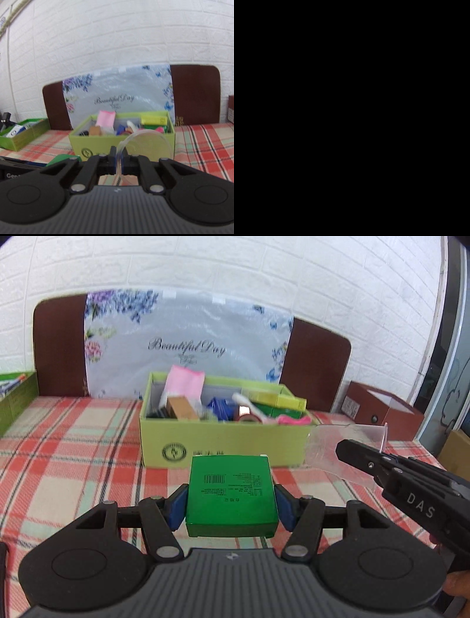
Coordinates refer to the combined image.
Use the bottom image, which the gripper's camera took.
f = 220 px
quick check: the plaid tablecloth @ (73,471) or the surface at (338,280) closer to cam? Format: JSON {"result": "plaid tablecloth @ (73,471)"}
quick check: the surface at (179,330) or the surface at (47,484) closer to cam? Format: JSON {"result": "surface at (47,484)"}
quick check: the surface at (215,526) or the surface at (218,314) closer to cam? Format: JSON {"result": "surface at (215,526)"}
